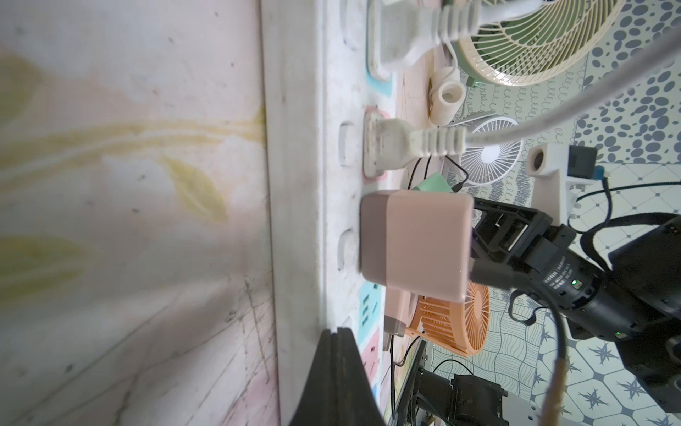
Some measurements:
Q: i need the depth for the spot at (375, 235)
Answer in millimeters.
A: Approximately 110 millimeters.
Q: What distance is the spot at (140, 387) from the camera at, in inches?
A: Somewhere near 3 inches.
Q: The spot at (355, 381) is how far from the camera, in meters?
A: Roughly 0.07 meters from the viewpoint.
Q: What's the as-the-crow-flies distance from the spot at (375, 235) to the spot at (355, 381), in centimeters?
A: Just about 6 centimeters.
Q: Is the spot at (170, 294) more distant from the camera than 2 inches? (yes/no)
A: Yes.
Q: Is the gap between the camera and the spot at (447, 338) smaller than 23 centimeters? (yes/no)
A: No.
